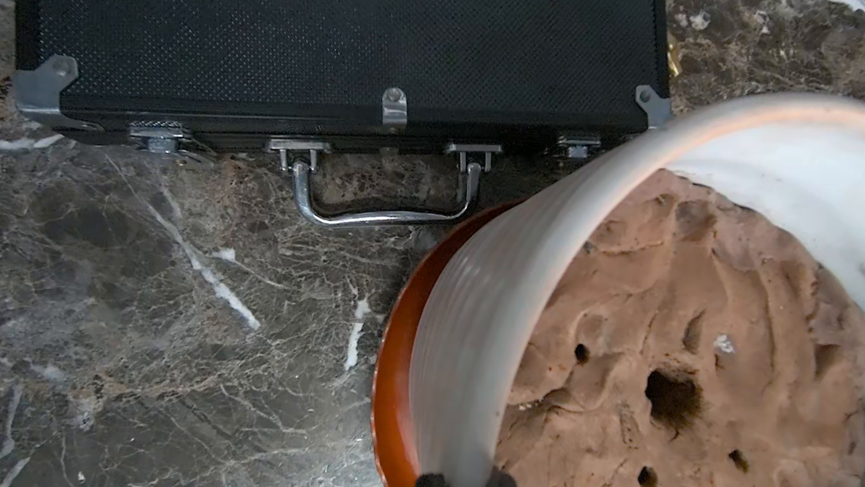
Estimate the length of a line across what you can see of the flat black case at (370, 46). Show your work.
Physical size: about 29.4 cm
Edges: (15, 46), (668, 46)
Size in the image = 668 - 15 = 653 px
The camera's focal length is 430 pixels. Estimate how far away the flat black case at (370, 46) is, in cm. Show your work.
Depth = focal length * physical size / size in the image = 430 * 29.4 / 653 = 19.4 cm
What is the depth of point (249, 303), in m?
0.237
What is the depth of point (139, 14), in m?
0.177
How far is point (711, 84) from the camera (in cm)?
30.8
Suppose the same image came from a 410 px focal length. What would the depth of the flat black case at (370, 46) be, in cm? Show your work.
Depth = focal length * physical size / size in the image = 410 * 29.4 / 653 = 18.5 cm
